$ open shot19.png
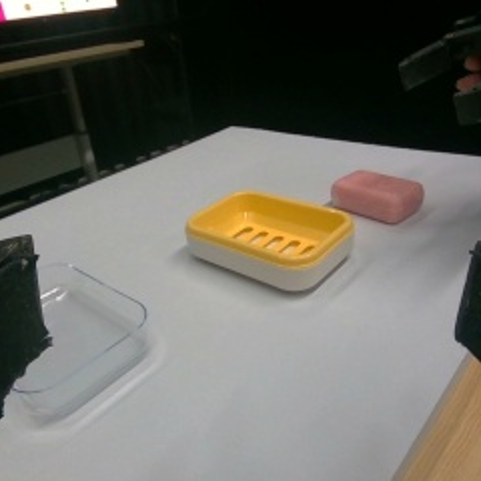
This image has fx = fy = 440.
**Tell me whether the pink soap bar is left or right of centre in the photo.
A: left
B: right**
B

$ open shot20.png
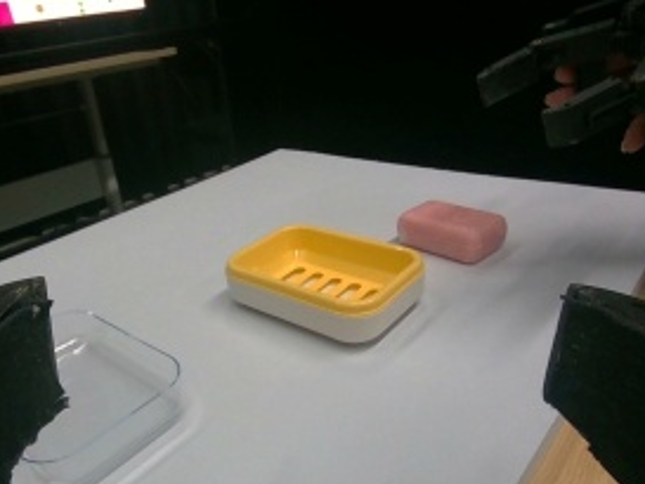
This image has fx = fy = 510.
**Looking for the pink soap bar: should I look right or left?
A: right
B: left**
A

